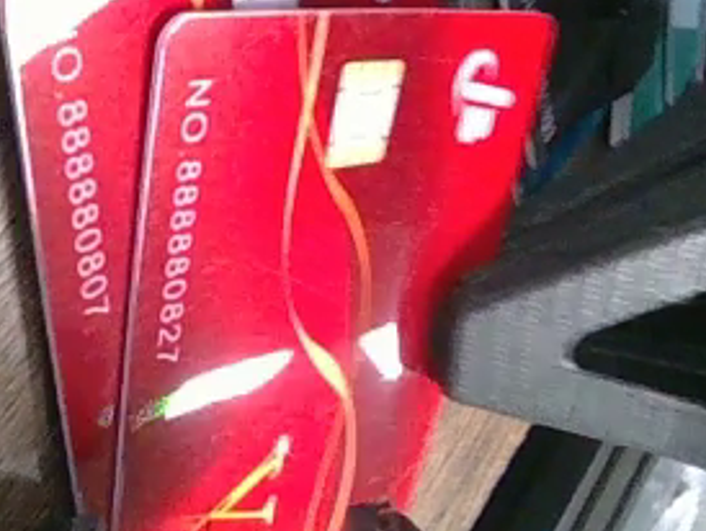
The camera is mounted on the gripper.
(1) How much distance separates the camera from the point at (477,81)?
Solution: 0.112 m
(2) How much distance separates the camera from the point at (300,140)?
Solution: 0.096 m
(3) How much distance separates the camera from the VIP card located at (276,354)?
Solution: 0.108 m
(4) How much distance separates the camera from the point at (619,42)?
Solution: 0.167 m
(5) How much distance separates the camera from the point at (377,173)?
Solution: 0.107 m
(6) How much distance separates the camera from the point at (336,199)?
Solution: 0.104 m
